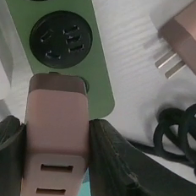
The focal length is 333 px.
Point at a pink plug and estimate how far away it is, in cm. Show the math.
Position in the image: (57, 131)
Opposite edges: (26, 136), (88, 139)
Size in the image = √((88 − 26)² + (139 − 136)²) = 62 px
Real size ≈ 2.5 cm
Depth = focal length × real size ÷ size in the image = 333 × 2.5 ÷ 62 = 13.4 cm
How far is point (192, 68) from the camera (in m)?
0.221
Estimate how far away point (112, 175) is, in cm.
8.5
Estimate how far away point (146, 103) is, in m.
0.264
